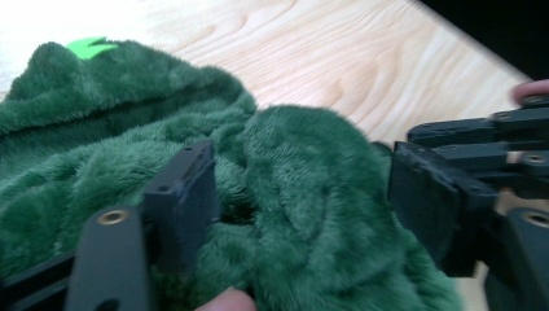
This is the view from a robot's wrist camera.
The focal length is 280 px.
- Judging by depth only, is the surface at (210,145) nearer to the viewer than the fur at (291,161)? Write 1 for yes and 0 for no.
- 1
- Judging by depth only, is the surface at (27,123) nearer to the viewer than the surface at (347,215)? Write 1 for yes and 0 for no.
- 0
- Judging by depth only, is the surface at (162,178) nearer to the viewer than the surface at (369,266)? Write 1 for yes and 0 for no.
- 1
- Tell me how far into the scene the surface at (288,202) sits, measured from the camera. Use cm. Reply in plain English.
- Roughly 13.1 cm.
